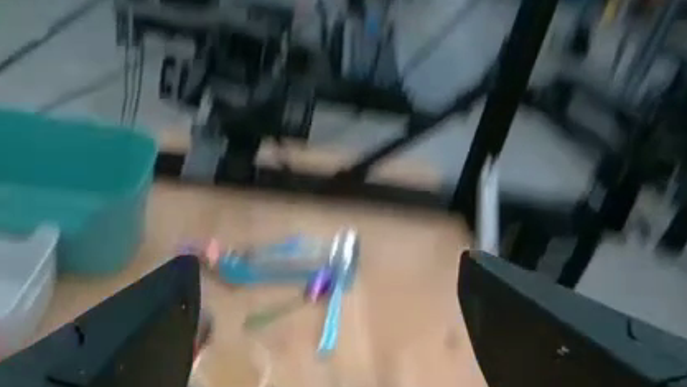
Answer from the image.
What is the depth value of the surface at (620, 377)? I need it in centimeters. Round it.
7 centimeters.
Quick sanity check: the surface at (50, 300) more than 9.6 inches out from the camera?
Yes.
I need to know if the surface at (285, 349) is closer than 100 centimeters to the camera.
Yes.
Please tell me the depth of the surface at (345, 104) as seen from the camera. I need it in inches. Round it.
42 inches.
